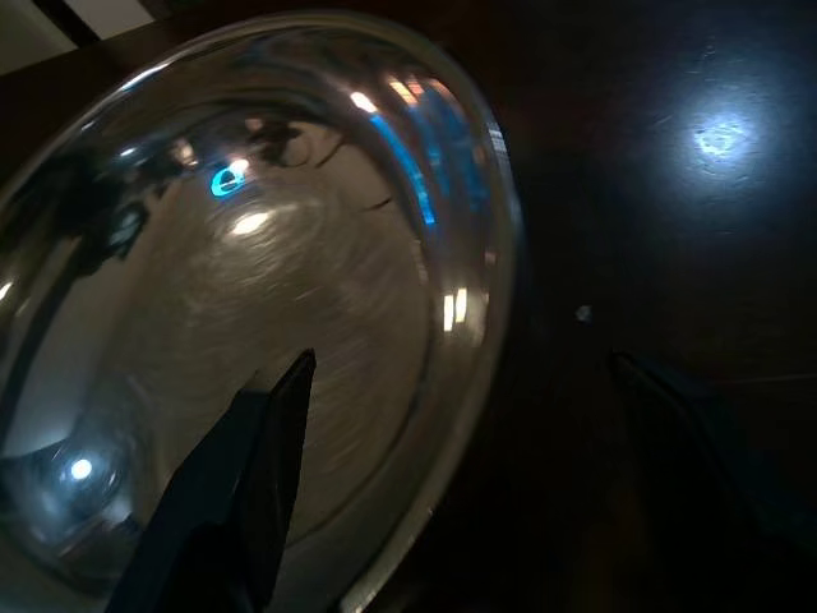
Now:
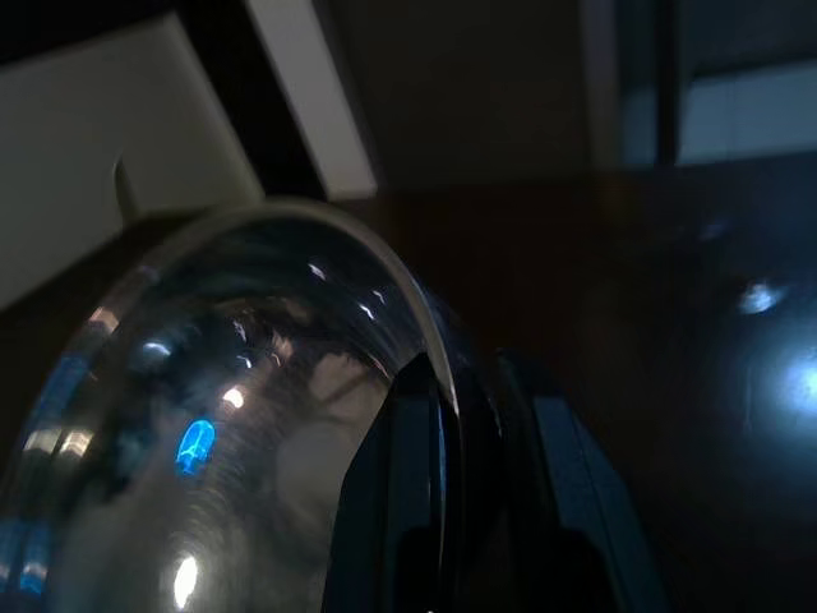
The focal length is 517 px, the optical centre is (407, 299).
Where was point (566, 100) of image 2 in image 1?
out of view
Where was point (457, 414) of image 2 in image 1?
on the gripper
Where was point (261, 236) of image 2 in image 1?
moved
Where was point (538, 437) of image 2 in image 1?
on the gripper
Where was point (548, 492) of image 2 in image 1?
on the gripper
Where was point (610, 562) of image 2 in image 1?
on the gripper
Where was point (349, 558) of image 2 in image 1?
on the gripper
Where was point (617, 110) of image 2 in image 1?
out of view
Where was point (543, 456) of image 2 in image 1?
on the gripper
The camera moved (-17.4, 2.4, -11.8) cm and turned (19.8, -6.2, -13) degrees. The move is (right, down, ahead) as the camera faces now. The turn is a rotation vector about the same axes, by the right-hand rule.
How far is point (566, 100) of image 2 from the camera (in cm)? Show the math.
Same point in image 1: out of view, so can't triangulate
Estimated depth ≈ 88.5 cm
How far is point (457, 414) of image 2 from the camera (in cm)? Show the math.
Same point in image 1: it moves with the camera, so can't triangulate
Estimated depth ≈ 8.6 cm
